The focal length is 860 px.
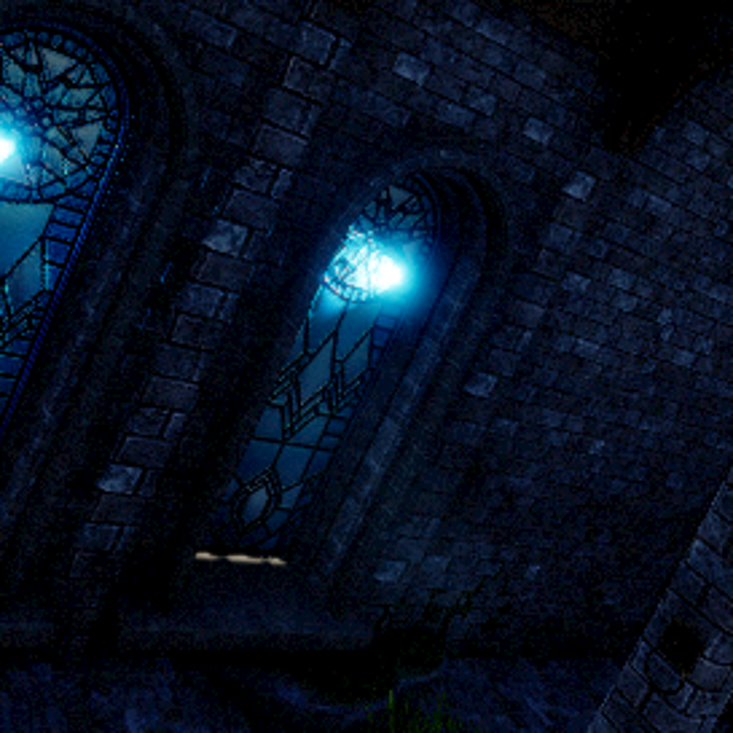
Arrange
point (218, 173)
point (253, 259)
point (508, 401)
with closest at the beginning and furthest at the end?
point (218, 173), point (253, 259), point (508, 401)

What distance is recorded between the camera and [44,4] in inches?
170

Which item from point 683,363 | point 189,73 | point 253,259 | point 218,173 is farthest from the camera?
point 683,363

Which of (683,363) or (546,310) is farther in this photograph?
(683,363)

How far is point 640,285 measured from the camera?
8.57 metres

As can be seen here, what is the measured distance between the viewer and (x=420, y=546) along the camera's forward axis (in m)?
8.51

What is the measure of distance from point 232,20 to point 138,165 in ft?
3.90

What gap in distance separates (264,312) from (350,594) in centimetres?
285

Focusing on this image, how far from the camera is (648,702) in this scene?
20.6 ft

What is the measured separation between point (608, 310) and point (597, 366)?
611mm

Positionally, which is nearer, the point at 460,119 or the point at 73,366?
the point at 73,366

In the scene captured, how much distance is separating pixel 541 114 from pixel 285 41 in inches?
96.3

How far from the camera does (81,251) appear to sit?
5.81 metres

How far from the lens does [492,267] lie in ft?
23.5

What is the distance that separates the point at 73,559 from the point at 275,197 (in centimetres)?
303

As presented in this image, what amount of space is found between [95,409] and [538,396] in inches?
174

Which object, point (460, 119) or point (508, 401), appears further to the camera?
point (508, 401)

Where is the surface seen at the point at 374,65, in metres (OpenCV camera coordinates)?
(0.06, -2.16, 5.87)

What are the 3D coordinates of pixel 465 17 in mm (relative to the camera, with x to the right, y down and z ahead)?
(738, -2591, 6082)

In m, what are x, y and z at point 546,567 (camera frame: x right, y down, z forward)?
(1.84, 2.00, 9.88)

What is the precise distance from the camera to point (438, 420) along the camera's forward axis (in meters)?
7.52

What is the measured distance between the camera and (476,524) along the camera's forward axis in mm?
8917

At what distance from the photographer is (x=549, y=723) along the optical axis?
952 centimetres
